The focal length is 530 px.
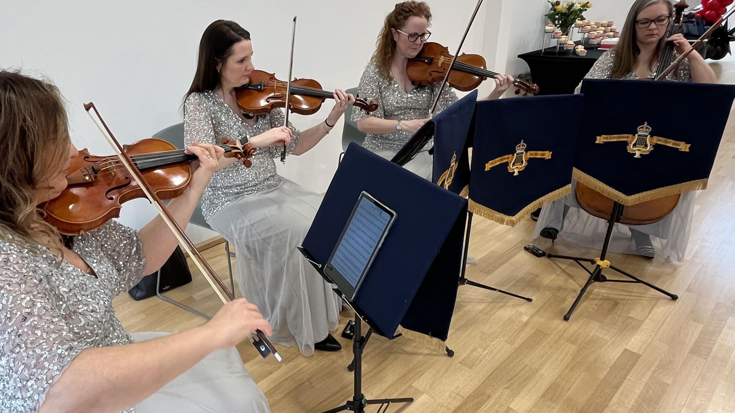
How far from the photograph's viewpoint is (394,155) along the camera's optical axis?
158cm

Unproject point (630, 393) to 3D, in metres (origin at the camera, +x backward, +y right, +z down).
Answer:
(-1.86, 0.93, 0.66)

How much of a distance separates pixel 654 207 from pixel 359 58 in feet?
5.99

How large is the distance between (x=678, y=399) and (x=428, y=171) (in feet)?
4.33

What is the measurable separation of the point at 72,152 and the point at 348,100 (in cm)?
115

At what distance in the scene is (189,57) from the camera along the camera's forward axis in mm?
2451

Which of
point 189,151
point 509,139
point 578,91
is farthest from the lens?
point 578,91

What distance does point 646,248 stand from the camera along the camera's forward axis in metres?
2.72

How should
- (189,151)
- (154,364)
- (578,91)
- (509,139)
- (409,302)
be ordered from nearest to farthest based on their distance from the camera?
(154,364), (409,302), (189,151), (509,139), (578,91)

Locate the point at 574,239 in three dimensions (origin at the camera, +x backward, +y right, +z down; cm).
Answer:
(-293, 115, 18)

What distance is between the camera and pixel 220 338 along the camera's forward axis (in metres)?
0.97

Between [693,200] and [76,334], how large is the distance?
8.40 ft

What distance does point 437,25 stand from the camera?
370 cm

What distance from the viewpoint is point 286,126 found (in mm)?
2014

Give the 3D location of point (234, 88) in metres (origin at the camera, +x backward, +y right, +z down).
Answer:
(-2.03, -0.50, -0.44)

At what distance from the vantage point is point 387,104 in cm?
243

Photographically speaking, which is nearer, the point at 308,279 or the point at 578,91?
the point at 308,279

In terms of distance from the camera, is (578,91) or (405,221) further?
(578,91)

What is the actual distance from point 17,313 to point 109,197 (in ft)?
1.58

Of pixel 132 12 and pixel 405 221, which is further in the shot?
pixel 132 12

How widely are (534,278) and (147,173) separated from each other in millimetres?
1846

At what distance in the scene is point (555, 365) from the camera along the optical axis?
2.00 m

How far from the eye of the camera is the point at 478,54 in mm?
3853
